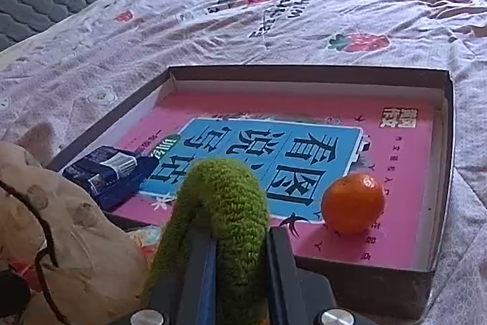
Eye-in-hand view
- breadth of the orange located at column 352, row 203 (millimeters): 35
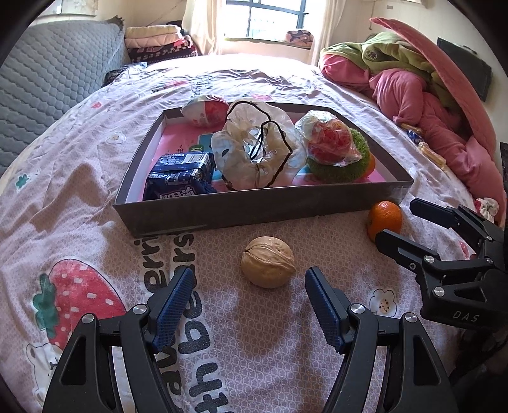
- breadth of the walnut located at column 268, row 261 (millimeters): 35
